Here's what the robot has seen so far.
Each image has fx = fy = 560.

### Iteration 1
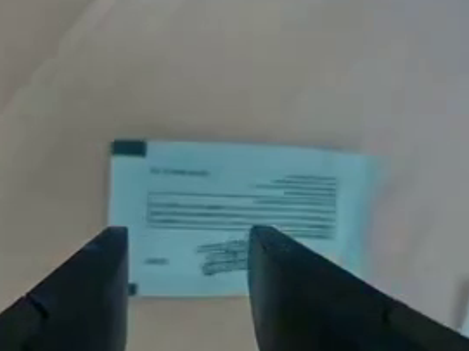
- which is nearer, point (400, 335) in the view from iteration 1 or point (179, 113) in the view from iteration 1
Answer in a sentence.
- Point (400, 335) in the view from iteration 1 is nearer the lens.

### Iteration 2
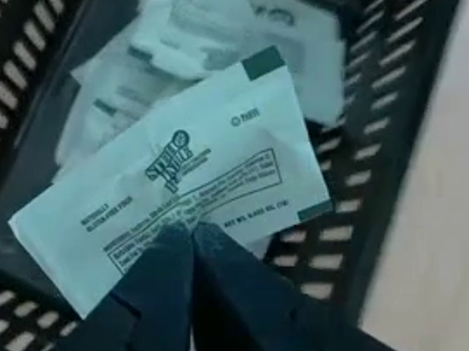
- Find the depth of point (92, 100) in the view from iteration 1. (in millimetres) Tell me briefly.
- About 116 millimetres.
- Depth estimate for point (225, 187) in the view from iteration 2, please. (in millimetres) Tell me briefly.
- Somewhere near 136 millimetres.
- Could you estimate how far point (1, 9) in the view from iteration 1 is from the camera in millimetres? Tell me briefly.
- Around 108 millimetres.
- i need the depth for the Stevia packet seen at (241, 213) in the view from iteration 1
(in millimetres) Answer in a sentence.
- It's about 128 millimetres away.
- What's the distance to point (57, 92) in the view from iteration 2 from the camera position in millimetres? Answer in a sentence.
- Its depth is about 171 millimetres.
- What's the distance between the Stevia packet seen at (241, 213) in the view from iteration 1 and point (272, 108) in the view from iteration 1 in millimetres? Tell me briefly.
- Close to 24 millimetres.
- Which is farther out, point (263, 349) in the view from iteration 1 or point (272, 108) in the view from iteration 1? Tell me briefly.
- Looks like point (272, 108) in the view from iteration 1.
